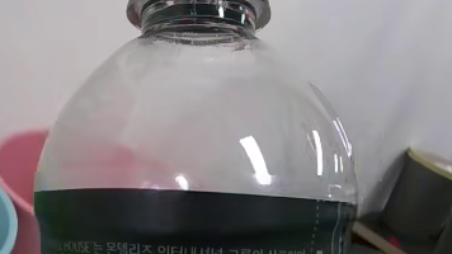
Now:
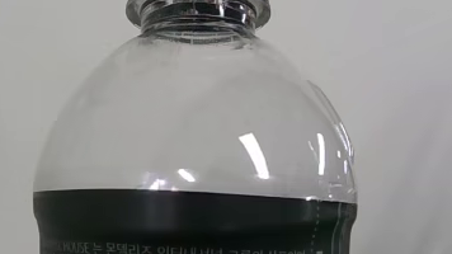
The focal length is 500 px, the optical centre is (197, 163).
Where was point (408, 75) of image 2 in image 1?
out of view
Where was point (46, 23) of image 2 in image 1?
out of view
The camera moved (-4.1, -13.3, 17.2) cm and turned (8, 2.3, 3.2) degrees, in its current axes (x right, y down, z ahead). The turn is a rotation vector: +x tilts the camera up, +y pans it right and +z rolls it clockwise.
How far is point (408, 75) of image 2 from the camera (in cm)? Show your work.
Same point in image 1: out of view, so can't triangulate
Depth by eye: about 62.9 cm
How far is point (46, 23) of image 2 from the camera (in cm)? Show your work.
Same point in image 1: out of view, so can't triangulate
Depth by eye: about 28.5 cm
